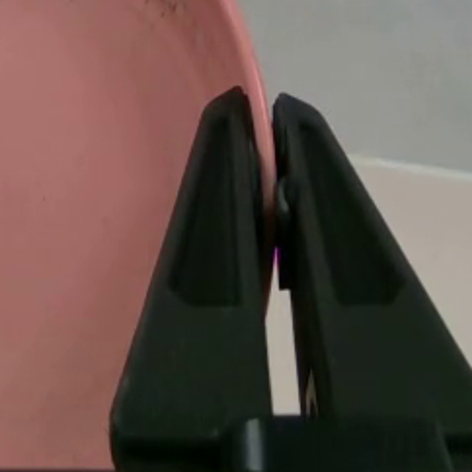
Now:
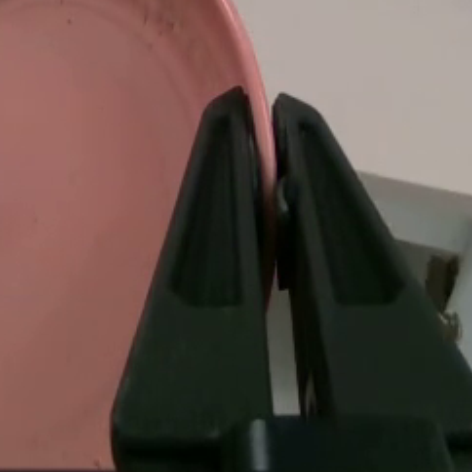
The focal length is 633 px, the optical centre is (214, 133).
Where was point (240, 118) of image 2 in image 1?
on the gripper
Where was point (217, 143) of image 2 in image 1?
on the gripper
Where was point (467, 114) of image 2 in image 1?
out of view
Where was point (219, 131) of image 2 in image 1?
on the gripper
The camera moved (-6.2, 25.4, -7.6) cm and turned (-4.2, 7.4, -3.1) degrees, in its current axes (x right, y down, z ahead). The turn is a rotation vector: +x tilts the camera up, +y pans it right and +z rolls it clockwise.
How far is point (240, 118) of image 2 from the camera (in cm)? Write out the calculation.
Same point in image 1: it moves with the camera, so can't triangulate
Depth by eye: about 11.2 cm
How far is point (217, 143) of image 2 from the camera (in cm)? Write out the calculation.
Same point in image 1: it moves with the camera, so can't triangulate
Depth by eye: about 10.7 cm
